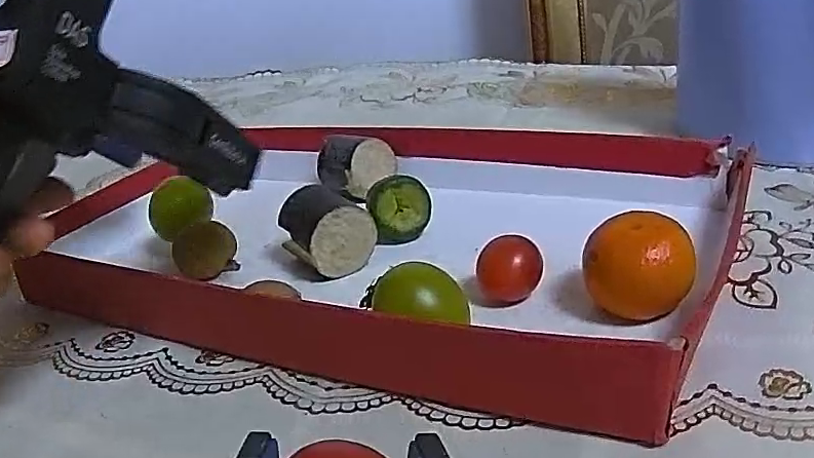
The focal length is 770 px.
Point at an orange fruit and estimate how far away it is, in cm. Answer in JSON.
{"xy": [637, 258], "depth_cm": 26.1}
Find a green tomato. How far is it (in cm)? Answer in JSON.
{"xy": [421, 291], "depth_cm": 26.0}
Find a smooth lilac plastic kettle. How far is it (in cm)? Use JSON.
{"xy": [798, 22], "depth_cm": 36.8}
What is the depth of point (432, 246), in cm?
36.1
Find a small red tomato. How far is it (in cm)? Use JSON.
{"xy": [512, 263], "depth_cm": 29.5}
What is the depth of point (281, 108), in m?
0.67
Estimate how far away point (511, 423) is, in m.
0.23
